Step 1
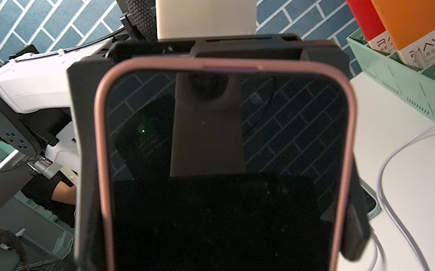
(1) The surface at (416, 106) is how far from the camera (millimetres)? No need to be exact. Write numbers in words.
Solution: four hundred eighteen millimetres
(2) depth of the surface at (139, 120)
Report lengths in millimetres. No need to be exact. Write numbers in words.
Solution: seventy-two millimetres
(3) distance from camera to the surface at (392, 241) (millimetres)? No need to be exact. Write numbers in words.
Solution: three hundred seventeen millimetres
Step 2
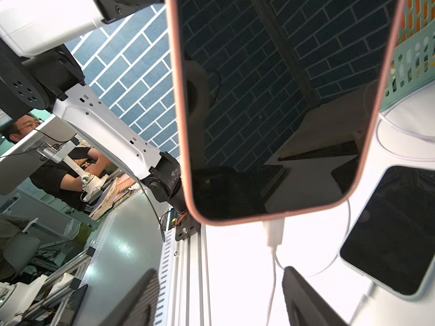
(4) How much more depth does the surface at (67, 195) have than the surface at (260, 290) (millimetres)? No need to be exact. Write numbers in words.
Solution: nine hundred thirty-nine millimetres
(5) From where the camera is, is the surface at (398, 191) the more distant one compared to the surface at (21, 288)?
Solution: no
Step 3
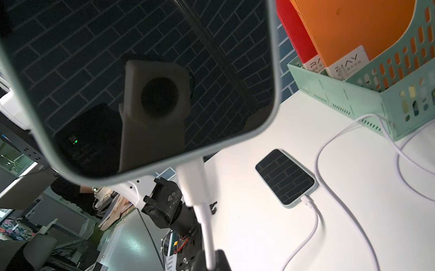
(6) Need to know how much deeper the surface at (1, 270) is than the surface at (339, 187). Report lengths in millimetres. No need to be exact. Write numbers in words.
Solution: one thousand forty-two millimetres
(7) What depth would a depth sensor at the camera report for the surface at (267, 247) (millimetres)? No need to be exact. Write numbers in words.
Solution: three hundred four millimetres
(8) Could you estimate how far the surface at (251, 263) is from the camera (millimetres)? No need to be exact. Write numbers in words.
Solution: three hundred millimetres
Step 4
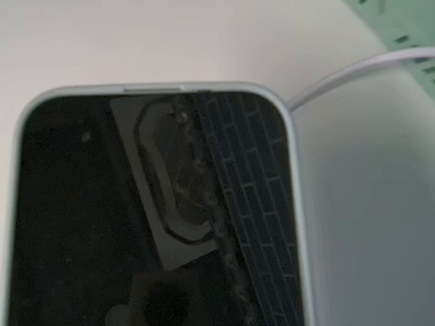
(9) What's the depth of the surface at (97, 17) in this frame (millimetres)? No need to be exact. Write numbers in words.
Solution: two hundred eighty-nine millimetres
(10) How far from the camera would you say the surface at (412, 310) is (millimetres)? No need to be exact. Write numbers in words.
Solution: one hundred seventy millimetres
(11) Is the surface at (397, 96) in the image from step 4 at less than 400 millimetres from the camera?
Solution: yes
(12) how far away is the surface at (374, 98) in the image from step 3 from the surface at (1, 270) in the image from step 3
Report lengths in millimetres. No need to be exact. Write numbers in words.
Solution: two thousand five hundred seventy-three millimetres
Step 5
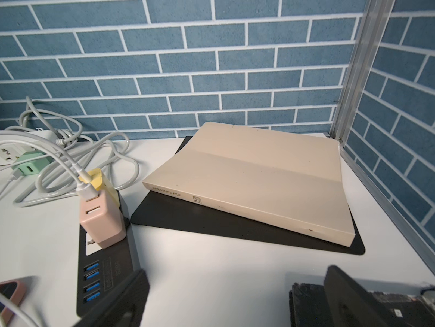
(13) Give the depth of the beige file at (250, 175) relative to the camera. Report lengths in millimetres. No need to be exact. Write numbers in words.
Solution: three hundred three millimetres
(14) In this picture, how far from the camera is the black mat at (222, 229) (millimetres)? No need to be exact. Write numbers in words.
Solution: two hundred forty-seven millimetres
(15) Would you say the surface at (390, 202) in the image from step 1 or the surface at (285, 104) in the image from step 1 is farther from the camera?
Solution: the surface at (390, 202) in the image from step 1
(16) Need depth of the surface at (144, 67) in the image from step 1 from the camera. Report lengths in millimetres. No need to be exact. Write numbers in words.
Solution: sixty-eight millimetres
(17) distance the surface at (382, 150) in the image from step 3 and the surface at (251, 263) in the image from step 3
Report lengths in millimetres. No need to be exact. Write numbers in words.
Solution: two hundred seventy-two millimetres
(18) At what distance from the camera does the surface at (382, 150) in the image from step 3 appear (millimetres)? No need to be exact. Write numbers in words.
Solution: three hundred ten millimetres
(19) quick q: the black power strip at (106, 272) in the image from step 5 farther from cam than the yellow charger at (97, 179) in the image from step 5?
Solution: no
